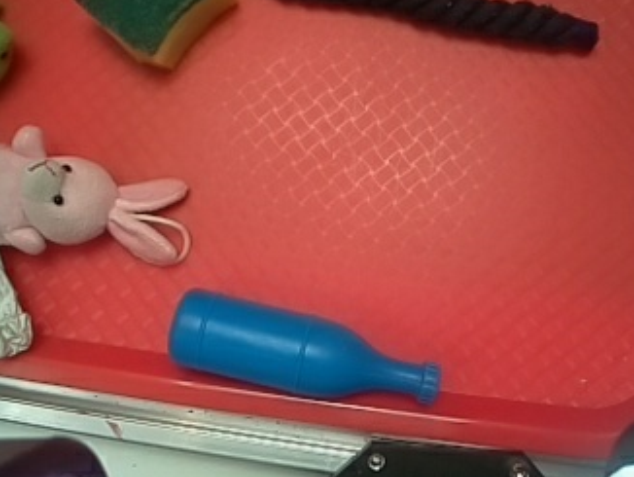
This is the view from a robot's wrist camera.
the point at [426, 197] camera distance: 0.29 meters
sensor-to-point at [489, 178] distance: 0.29 meters
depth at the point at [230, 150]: 0.30 meters
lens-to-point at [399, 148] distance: 0.29 meters
